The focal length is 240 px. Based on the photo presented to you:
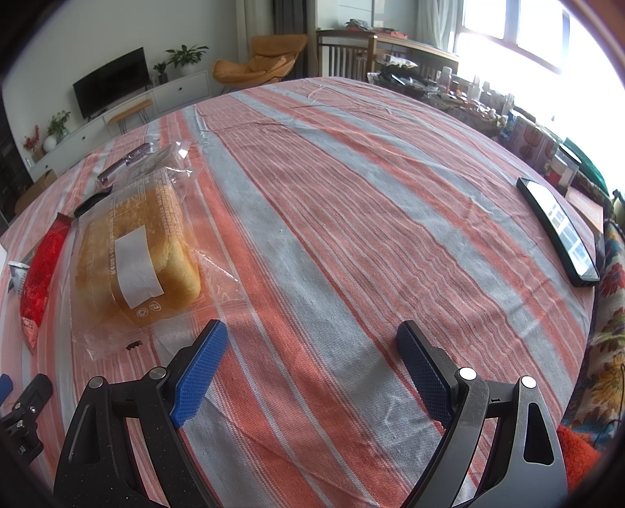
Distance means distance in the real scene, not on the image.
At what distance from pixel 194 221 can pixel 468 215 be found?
0.823 feet

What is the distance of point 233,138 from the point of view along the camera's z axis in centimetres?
28.8

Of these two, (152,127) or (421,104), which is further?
(421,104)

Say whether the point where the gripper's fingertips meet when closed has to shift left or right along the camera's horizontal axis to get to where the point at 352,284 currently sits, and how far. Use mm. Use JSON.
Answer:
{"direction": "right", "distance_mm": 25}

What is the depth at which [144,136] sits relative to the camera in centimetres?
34.2

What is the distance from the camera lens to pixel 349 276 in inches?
6.06

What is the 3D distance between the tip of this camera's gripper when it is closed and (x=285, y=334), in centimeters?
1.7

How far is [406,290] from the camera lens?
0.480ft

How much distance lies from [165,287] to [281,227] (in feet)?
0.322

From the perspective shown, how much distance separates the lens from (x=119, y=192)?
13.2cm

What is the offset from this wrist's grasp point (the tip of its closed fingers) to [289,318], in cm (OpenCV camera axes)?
(-1.3, -0.1, 0.7)

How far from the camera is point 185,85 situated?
1888 mm

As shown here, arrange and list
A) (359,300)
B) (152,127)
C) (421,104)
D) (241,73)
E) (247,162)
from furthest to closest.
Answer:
(241,73) → (421,104) → (152,127) → (247,162) → (359,300)

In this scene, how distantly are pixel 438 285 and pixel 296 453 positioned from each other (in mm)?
135

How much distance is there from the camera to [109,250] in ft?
0.337

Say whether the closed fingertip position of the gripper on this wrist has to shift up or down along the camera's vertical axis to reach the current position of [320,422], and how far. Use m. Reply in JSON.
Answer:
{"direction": "down", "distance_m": 0.046}

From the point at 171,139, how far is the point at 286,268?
1.065ft

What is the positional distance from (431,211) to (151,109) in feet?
9.559

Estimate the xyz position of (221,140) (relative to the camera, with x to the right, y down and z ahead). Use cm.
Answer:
(-12.1, -15.8, 28.6)

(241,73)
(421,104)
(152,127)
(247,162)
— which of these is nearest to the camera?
(247,162)

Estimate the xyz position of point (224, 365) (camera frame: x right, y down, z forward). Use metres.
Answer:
(-0.047, 0.060, 0.117)

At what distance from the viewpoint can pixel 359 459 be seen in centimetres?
8.5

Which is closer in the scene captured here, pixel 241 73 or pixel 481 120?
pixel 481 120

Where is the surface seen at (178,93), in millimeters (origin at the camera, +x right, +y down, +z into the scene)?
(-1451, -1793, 1902)

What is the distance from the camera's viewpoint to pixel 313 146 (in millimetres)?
265

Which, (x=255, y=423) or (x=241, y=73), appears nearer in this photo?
(x=255, y=423)

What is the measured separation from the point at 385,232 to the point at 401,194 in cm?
5.7
